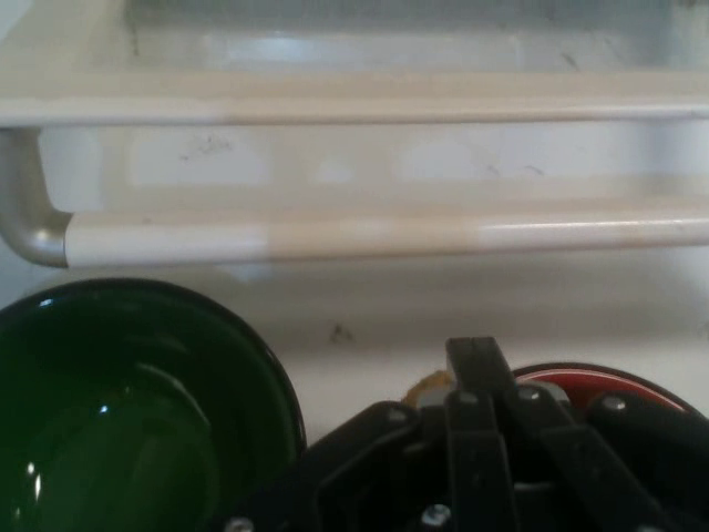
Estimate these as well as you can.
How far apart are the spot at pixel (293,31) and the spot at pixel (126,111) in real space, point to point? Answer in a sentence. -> distance from the spot at pixel (293,31) to the spot at pixel (126,111) is roughly 9.7 inches
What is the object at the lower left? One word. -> Bowl
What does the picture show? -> A black gripper is over a white surface, with a green bowl on the left and a red dish partly hidden on the right.
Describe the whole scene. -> A shiny dark green bowl sits at the lower left on a white, slightly marked surface, and a black gripper reaches in from the bottom. Behind the gripper are part of a red dish with a dark rim and a small brownish-yellow object. A pale handle-like bar with a metallic grey end runs across the upper part of the view.
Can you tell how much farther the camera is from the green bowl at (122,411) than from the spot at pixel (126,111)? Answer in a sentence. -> The additional distance from the camera to the green bowl at (122,411), beyond the spot at pixel (126,111), is 3.8 inches.
